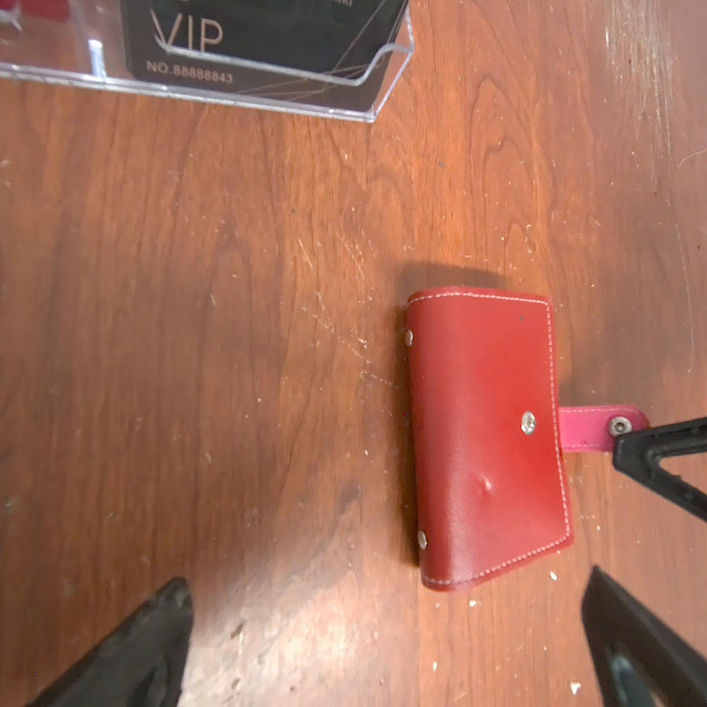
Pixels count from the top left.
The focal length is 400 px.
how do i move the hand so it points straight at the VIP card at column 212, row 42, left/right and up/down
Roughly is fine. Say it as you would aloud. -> two inches to the left / five inches up
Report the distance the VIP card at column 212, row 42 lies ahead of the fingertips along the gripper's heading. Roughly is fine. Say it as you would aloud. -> three inches
